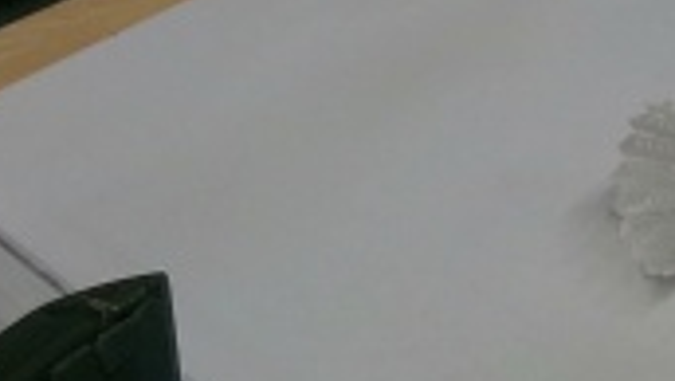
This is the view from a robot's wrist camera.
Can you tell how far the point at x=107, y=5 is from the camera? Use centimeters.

54.8 centimeters

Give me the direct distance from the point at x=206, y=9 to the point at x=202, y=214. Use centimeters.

16.7 centimeters

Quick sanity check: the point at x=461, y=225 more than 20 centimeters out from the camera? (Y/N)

Y

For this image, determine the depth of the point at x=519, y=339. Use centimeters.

29.2 centimeters

